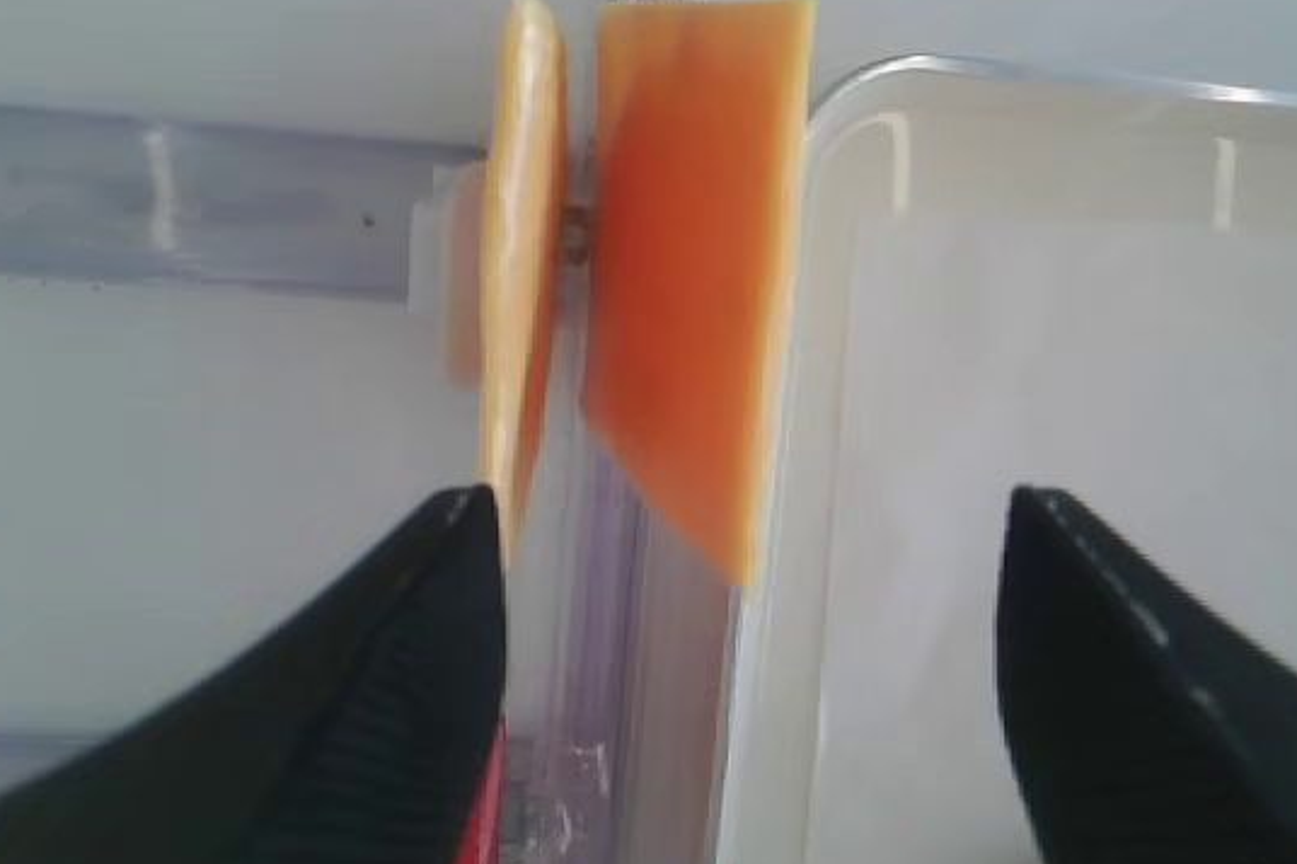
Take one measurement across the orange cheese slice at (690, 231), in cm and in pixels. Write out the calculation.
Real span ≈ 8.4 cm
Edges: (668, 518), (708, 4)
Apparent span = √((708 − 668)² + (518 − 4)²) = 516 px
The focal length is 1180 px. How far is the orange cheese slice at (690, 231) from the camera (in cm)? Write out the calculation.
Distance = focal length × real span ÷ apparent span = 1180 × 8.4 ÷ 516 = 19.2 cm
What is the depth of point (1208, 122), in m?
0.266
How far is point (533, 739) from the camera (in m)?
0.275
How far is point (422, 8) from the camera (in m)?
0.245
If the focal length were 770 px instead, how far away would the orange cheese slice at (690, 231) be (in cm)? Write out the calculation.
Distance = focal length × real span ÷ apparent span = 770 × 8.4 ÷ 516 = 12.5 cm
